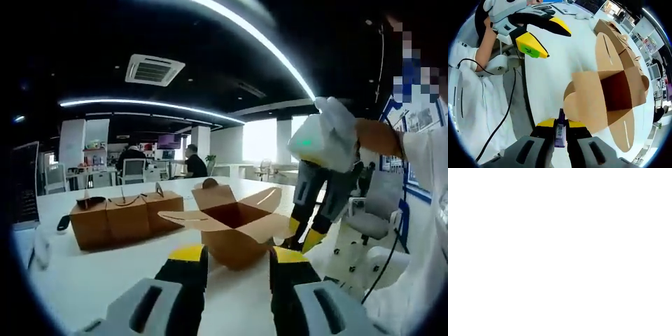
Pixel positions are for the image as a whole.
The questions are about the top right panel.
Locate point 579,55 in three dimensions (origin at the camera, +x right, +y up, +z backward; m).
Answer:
(0.058, 0.093, -0.217)

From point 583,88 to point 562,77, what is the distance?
0.10 meters

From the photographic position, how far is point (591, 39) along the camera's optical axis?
25.3 centimetres

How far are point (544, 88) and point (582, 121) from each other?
0.12m

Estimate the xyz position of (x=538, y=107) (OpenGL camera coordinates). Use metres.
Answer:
(-0.054, -0.054, -0.160)

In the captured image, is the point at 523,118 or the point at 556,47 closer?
the point at 556,47

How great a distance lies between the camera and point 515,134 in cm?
20.9

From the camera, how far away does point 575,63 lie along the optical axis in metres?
0.21

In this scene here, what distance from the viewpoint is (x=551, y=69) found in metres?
0.19

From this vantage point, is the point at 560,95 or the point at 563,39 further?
the point at 563,39

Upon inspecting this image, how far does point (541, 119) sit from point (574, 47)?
0.764 ft

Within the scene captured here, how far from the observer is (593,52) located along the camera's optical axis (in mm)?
231

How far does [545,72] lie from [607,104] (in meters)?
0.18

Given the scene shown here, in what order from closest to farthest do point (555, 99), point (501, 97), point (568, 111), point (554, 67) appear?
point (568, 111) → point (555, 99) → point (554, 67) → point (501, 97)

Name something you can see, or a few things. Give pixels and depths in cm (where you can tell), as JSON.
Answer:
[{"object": "open box", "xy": [612, 101], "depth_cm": 14.5}, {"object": "black cable", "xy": [506, 116]}]

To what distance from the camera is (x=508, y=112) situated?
21.9 centimetres

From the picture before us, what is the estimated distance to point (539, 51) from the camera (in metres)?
0.08

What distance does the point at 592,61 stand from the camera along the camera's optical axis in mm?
219
